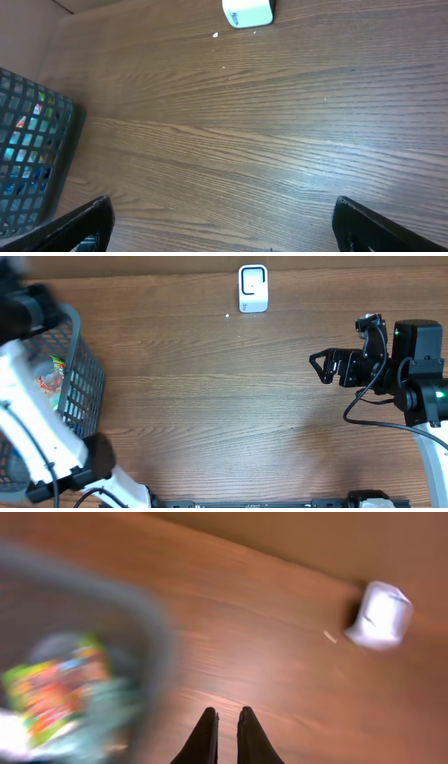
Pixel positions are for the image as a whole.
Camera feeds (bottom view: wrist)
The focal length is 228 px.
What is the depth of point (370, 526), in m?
0.459
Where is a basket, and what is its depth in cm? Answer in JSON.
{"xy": [160, 638], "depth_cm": 49.6}
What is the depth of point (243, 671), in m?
0.510
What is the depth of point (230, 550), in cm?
57.6
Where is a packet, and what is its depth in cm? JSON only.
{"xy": [53, 686], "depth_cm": 39.0}
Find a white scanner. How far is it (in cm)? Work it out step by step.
Pixel: (379, 615)
Endpoints: (368, 647), (397, 587)
Size in the image = √((397 - 368)² + (647 - 587)²) = 67 px
True size ≈ 15.6 cm
Distance from the camera = focal length × true size / size in the image = 228 × 15.6 / 67 = 53.1 cm
